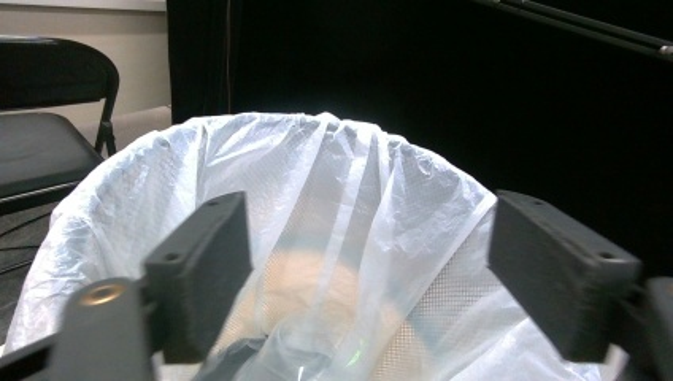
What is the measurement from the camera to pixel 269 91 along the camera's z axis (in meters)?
1.46

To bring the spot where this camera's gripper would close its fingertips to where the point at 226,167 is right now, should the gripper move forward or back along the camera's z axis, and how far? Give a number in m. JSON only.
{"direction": "forward", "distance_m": 0.117}

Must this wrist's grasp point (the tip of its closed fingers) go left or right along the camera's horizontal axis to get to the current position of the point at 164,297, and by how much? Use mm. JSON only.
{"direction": "left", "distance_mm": 43}

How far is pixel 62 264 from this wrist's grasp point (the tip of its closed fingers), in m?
0.10

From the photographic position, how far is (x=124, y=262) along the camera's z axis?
16.2 centimetres

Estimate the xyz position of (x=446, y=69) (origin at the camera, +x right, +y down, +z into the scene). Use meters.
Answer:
(0.349, -0.387, 1.090)

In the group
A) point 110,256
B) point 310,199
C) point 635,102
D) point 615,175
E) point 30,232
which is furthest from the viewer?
point 30,232

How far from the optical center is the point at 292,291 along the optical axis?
32.2cm

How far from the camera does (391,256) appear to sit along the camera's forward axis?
275 mm

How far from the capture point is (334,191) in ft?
0.92

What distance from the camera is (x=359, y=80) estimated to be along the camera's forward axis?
125.0cm

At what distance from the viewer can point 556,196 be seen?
1.07 metres

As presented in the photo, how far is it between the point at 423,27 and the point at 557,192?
66.5 centimetres

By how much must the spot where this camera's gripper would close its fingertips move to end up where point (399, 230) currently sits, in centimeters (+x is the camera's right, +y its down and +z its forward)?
(3.9, 2.4, 15.8)

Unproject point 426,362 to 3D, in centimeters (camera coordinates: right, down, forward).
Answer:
(7.1, 13.7, 27.3)

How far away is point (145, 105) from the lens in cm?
161.6

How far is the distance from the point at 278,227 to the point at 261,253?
26 millimetres

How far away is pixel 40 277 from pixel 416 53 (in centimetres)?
117.1

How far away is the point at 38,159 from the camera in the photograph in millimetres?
883

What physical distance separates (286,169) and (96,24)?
1.44 meters

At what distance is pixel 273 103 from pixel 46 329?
146.1cm

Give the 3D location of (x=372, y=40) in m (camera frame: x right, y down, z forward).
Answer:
(0.121, -0.514, 1.174)

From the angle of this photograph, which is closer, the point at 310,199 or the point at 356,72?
the point at 310,199

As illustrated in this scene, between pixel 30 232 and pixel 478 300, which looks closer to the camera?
pixel 478 300

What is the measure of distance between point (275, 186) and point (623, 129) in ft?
3.51

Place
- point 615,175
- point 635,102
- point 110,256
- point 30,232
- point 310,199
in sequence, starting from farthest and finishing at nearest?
point 30,232
point 615,175
point 635,102
point 310,199
point 110,256
